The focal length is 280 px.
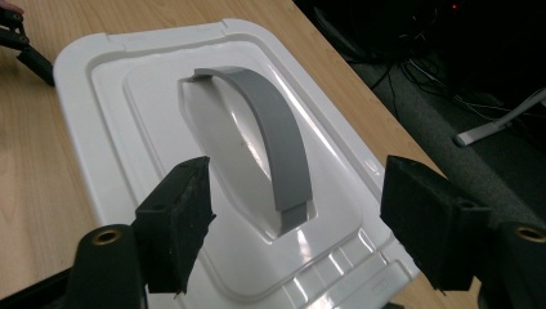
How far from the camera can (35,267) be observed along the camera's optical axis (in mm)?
224

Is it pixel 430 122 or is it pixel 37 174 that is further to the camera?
pixel 430 122

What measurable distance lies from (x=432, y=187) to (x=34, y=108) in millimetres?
373

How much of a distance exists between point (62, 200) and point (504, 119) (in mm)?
2024

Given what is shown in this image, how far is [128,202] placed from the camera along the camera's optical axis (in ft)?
0.46

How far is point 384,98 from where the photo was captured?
155.2cm

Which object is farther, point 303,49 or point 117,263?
point 303,49

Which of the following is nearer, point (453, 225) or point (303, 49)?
point (453, 225)

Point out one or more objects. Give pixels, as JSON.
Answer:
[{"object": "box lid", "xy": [147, 97]}]

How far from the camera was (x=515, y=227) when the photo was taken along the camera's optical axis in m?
0.06

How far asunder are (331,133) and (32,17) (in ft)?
1.35

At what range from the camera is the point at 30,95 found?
0.988ft

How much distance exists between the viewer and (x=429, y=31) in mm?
1695

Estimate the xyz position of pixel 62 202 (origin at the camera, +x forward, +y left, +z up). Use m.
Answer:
(0.253, 0.192, -0.044)

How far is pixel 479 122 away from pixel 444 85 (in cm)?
30.2

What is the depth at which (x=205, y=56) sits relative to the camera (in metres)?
0.23

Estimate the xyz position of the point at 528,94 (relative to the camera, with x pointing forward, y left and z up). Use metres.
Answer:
(1.644, -1.513, 0.355)

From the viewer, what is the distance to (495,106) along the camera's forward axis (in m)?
1.76
